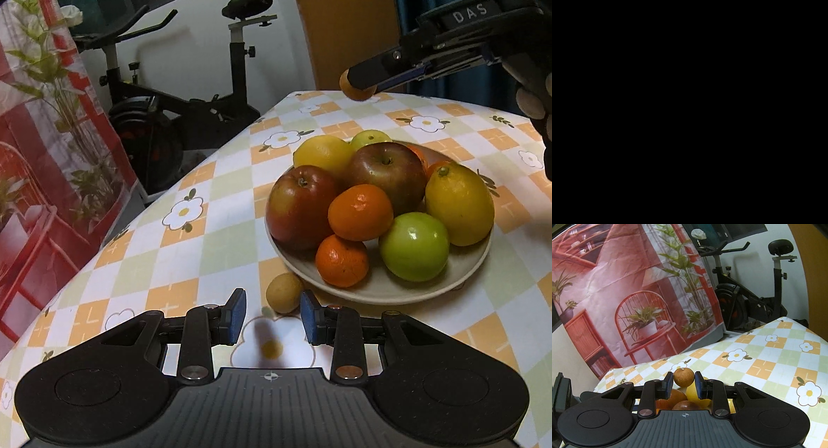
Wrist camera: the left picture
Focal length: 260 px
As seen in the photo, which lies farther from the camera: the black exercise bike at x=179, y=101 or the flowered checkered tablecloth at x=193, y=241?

Of the black exercise bike at x=179, y=101 and the flowered checkered tablecloth at x=193, y=241, the one sitting further away is the black exercise bike.

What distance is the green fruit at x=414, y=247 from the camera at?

The estimated depth of the green fruit at x=414, y=247 from the camera is 13.9 centimeters.

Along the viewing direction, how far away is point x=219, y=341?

From the viewpoint of this photo, point x=219, y=341 is 9.7 centimeters away.

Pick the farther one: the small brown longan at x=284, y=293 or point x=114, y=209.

Depth comparison of the small brown longan at x=284, y=293 and point x=114, y=209: the farther is point x=114, y=209.

